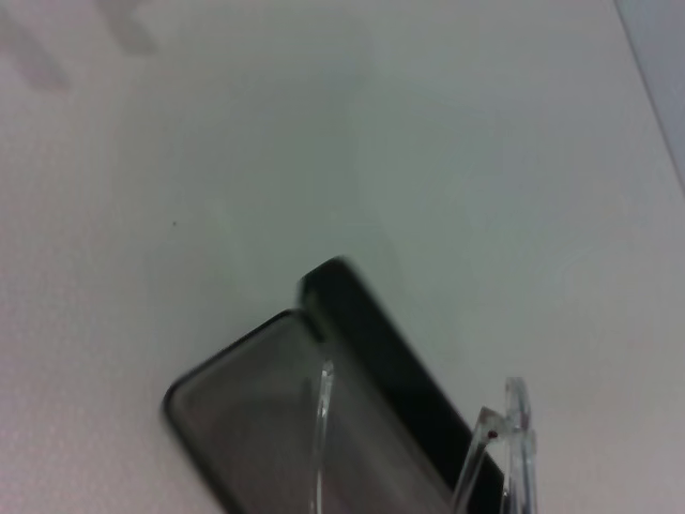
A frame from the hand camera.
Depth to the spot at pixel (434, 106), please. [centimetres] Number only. 36.8
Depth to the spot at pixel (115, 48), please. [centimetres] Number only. 29.1
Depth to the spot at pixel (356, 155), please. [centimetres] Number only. 32.8
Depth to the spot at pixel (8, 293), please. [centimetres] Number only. 23.5
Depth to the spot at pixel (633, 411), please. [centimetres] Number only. 34.1
